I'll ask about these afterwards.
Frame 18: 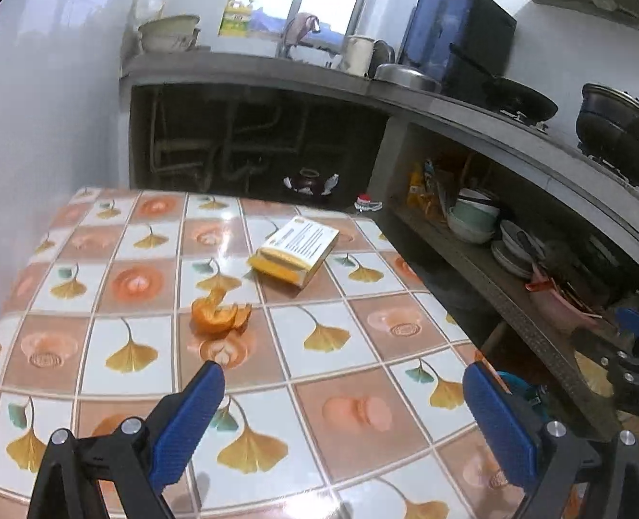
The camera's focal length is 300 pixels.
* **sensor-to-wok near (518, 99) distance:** 68 centimeters
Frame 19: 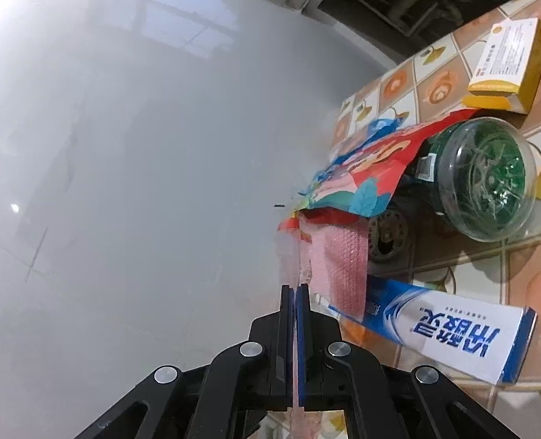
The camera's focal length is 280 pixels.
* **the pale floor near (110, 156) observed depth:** 42 centimeters
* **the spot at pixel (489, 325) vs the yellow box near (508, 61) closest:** The spot at pixel (489, 325)
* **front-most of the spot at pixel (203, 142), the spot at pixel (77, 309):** The spot at pixel (77, 309)
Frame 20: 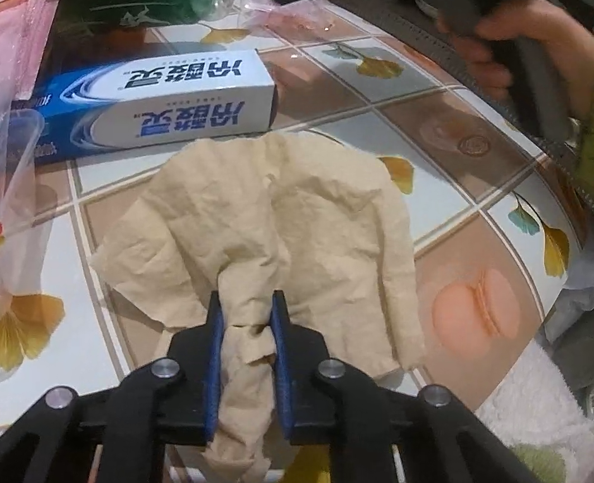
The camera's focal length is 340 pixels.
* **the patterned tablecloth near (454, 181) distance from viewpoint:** 19 centimeters
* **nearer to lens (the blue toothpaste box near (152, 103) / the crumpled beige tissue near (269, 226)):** The crumpled beige tissue
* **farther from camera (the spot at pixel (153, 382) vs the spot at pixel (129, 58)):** The spot at pixel (129, 58)
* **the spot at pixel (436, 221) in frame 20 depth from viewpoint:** 17 centimeters
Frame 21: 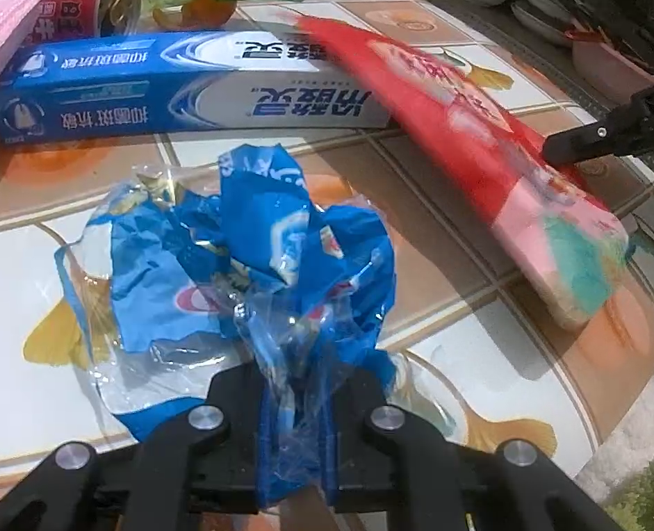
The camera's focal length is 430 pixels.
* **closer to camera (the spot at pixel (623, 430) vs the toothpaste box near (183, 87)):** The spot at pixel (623, 430)
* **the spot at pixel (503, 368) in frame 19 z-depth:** 9 centimeters
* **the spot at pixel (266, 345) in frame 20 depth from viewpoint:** 10 centimeters
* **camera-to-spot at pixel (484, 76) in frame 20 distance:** 17 centimeters
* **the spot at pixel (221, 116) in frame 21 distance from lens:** 19 centimeters
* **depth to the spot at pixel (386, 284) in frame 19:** 21 centimeters
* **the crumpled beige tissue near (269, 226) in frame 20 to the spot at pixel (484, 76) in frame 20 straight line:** 17 centimeters
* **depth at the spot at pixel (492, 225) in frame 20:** 18 centimeters
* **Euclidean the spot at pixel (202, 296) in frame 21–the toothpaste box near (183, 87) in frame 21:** 11 centimeters
